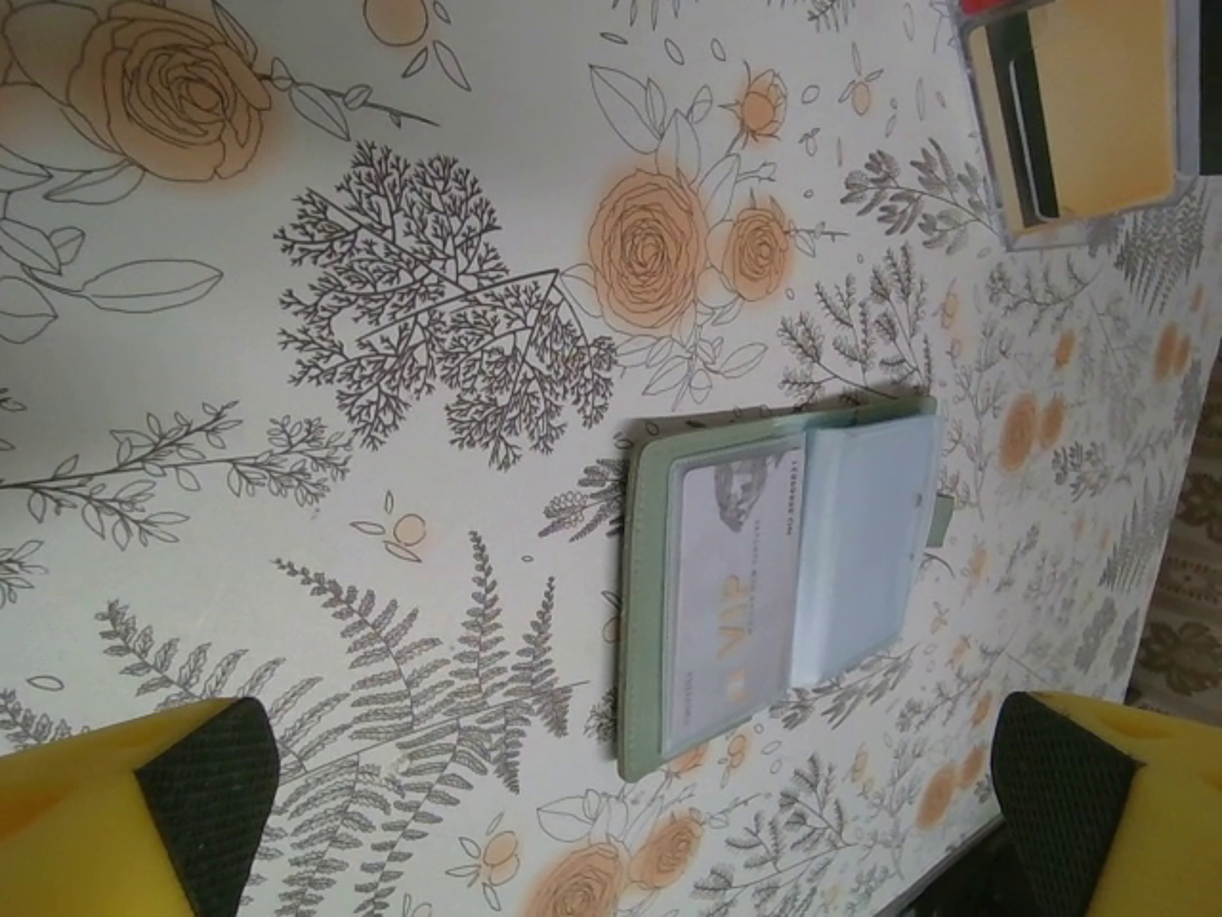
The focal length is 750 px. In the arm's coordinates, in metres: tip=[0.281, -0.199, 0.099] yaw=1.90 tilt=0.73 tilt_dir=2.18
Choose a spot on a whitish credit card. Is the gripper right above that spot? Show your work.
Whitish credit card: at (734, 574)
Where the gripper would land: (362, 547)
Error right in the image ≈ 0.107 m
Error up in the image ≈ -0.036 m
Image right, in the arm's axes = (cos(yaw), sin(yaw)) = (cos(1.90), sin(1.90)) = (-0.323, 0.946)
Image up, in the arm's axes = (-sin(yaw), cos(yaw)) = (-0.946, -0.323)
Move = error right × image right + error up × image up = 0.107 × (-0.323, 0.946) + (-0.036) × (-0.946, -0.323) = (-0.001, 0.113) m
Goal = tip + move = (0.281, -0.199) + (-0.001, 0.113) = (0.280, -0.086) m
Distance to move = √((-0.001)² + 0.113²) = 0.113 m
Lined up (within 0.02 m)? 0.113 ≥ 0.02, so no
